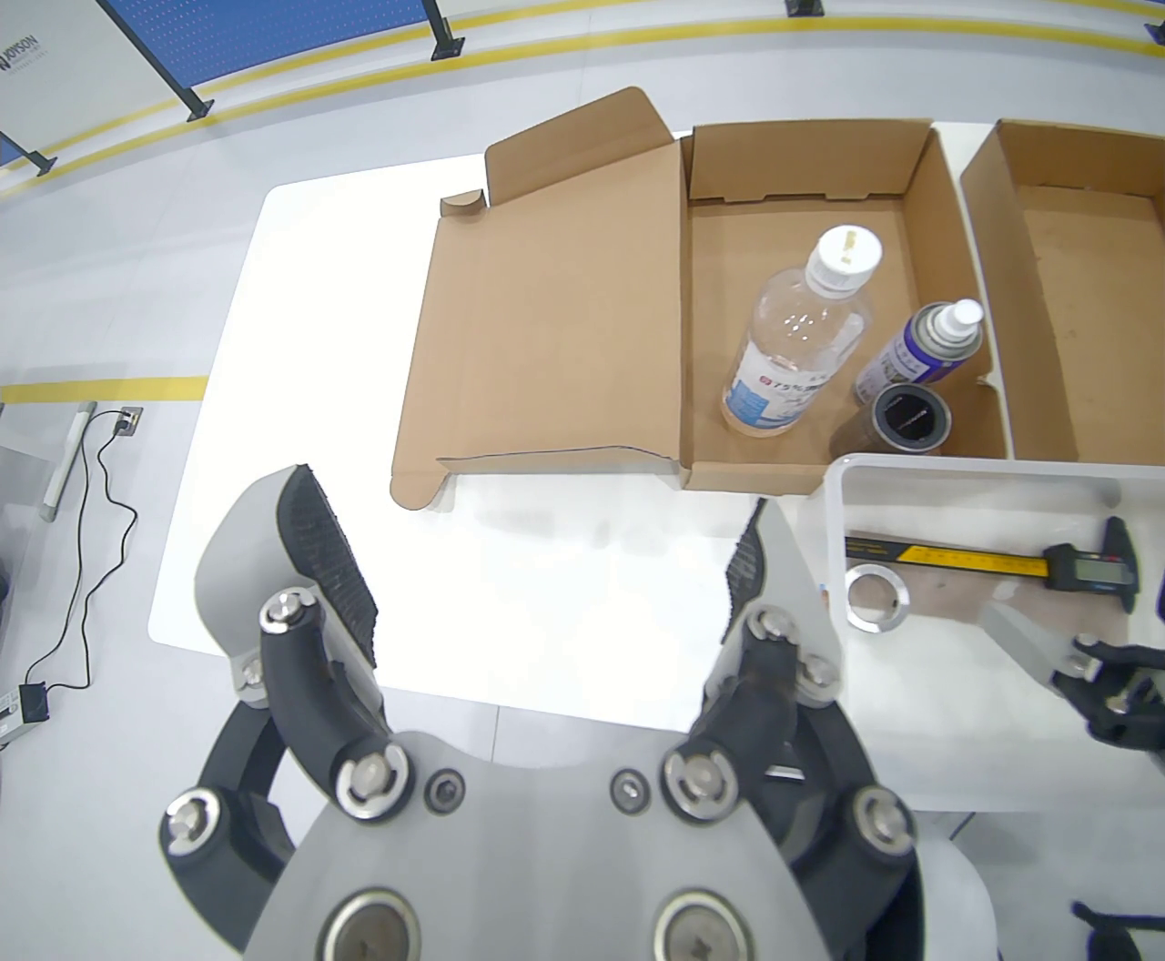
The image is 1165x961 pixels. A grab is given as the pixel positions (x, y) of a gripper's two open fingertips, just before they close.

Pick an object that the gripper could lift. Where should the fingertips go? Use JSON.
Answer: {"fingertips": [[769, 264], [889, 308]]}

